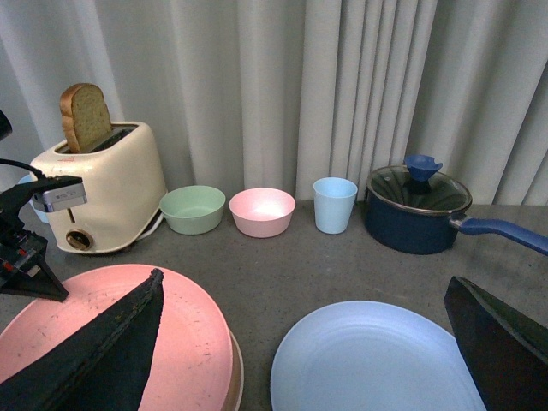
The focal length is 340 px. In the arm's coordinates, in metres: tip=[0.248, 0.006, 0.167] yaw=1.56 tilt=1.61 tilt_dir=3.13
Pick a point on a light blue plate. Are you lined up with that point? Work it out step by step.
Light blue plate: at (372, 355)
Where the gripper would land if lowered vertically: below the image
Error right in the image: about 0.097 m
Error up in the image: about 0.187 m
Image right, in the arm's axes = (cos(yaw), sin(yaw)) = (cos(1.56), sin(1.56)) = (0.011, 1.000)
Image up, in the arm's axes = (-sin(yaw), cos(yaw)) = (-1.000, 0.011)
Move = error right * image right + error up * image up = 0.097 * (0.011, 1.000) + 0.187 * (-1.000, 0.011) = (-0.186, 0.099) m
Goal = tip + move = (0.248, 0.006) + (-0.186, 0.099) = (0.062, 0.105) m
Distance to move = sqrt((-0.186)^2 + 0.099^2) = 0.211 m
Lined up (within 0.02 m)? 0.211 >= 0.02, so no
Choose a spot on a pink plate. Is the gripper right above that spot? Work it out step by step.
Pink plate: at (191, 372)
Where the gripper would land if lowered vertically: below the image
Error right in the image: about -0.098 m
Error up in the image: about 0.146 m
Image right, in the arm's axes = (cos(yaw), sin(yaw)) = (cos(1.56), sin(1.56)) = (0.011, 1.000)
Image up, in the arm's axes = (-sin(yaw), cos(yaw)) = (-1.000, 0.011)
Move = error right * image right + error up * image up = -0.098 * (0.011, 1.000) + 0.146 * (-1.000, 0.011) = (-0.147, -0.096) m
Goal = tip + move = (0.248, 0.006) + (-0.147, -0.096) = (0.101, -0.090) m
Distance to move = sqrt((-0.147)^2 + (-0.096)^2) = 0.176 m
Lined up (within 0.02 m)? 0.176 >= 0.02, so no
